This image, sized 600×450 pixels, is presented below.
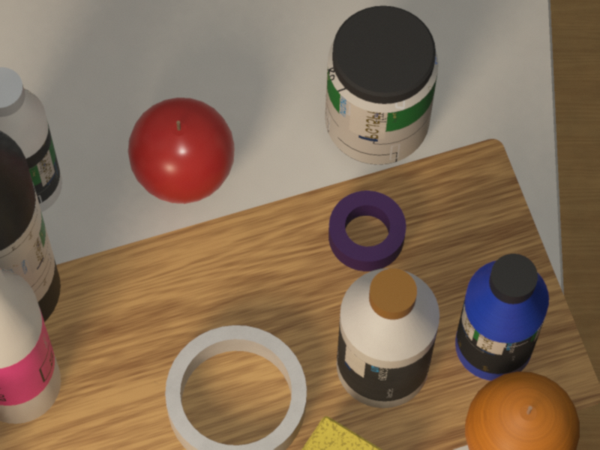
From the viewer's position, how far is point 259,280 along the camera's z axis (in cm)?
137.2

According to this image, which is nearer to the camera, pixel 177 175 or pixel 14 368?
pixel 14 368

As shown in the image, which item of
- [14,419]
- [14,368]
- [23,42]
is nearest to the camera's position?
[14,368]

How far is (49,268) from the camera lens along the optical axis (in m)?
1.310

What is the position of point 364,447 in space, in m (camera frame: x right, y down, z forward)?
(0.043, 0.148, 1.286)

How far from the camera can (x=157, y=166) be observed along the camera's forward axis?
1342 millimetres

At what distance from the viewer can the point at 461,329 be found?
1311mm

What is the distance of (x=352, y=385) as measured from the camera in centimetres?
131.9

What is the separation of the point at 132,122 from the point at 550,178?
0.309m

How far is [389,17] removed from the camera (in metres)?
1.332

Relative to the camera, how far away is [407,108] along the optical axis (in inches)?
52.27

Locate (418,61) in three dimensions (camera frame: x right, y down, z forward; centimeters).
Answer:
(8.1, -11.2, 131.9)

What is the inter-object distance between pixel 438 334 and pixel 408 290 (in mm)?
146

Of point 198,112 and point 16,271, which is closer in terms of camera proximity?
point 16,271

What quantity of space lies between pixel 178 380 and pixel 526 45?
1.223ft

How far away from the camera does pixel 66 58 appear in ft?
4.730

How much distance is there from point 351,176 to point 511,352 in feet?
0.644
